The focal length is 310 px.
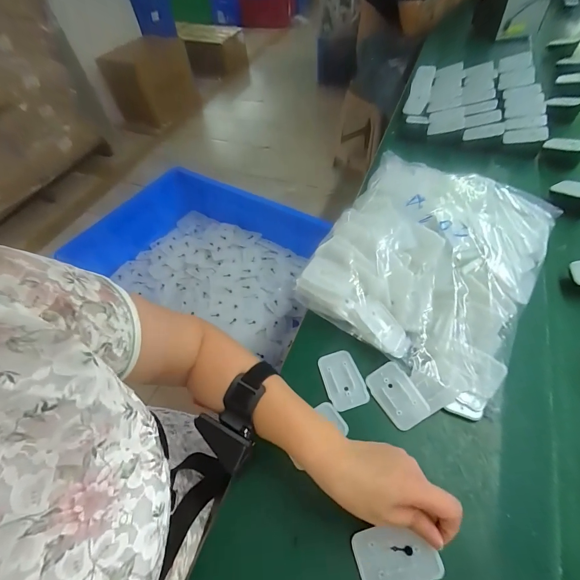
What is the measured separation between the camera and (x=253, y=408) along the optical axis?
0.301 metres

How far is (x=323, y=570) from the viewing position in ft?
0.961

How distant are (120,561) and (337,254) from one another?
349mm

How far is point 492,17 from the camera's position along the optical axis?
0.782 m

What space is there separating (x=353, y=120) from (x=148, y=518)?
165.7cm

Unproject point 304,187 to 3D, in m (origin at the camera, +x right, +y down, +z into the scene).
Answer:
(0.075, -0.526, 1.594)

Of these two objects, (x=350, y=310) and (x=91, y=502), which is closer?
(x=91, y=502)

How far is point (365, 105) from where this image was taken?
1.377 meters

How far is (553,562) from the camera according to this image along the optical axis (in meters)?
0.265

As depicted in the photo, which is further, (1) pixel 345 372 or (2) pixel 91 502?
(1) pixel 345 372

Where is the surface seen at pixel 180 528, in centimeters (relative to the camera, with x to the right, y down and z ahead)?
(-10.7, 23.2, 30.5)

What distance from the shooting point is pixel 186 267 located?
2.514 ft

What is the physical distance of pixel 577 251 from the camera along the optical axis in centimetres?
45.3

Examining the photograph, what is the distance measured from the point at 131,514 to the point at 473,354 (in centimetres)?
34.5

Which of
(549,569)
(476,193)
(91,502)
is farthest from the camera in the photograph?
(476,193)

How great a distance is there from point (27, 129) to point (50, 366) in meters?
1.716

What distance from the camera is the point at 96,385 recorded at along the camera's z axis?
0.594 feet

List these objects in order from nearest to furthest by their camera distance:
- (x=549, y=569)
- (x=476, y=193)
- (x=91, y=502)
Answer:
(x=91, y=502) → (x=549, y=569) → (x=476, y=193)

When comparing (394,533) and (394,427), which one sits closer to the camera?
(394,533)

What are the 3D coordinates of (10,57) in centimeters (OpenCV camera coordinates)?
(-103.7, -86.6, 116.5)

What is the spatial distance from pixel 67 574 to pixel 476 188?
53.6 cm

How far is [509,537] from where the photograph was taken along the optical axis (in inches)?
10.95

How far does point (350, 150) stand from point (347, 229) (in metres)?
1.355
